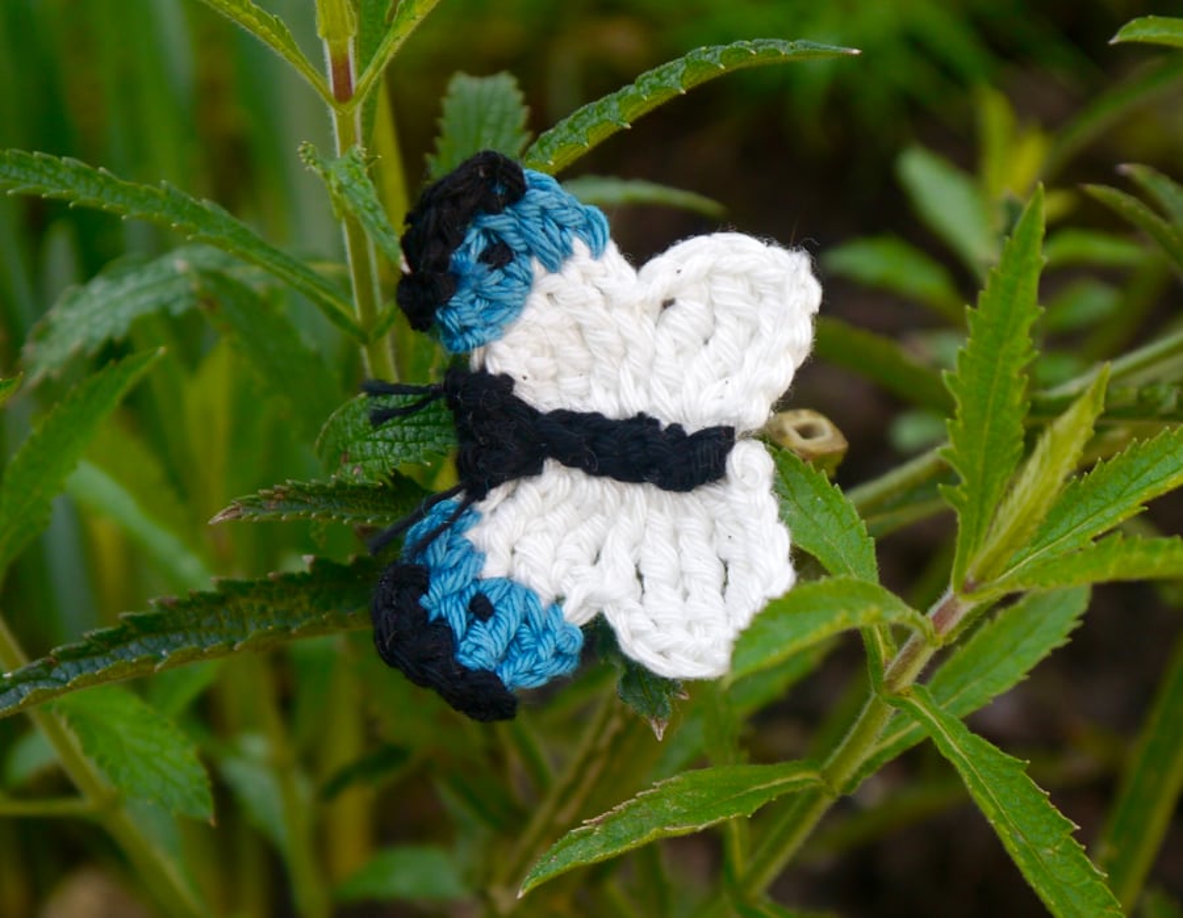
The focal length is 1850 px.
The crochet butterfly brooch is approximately fifty-five millimetres in width.
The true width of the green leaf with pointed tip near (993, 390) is eight millimetres.
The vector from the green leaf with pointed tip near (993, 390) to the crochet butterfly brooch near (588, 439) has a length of forty-four millimetres.
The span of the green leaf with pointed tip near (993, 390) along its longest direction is forty-three millimetres.
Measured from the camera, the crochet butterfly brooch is two hundred three millimetres away.
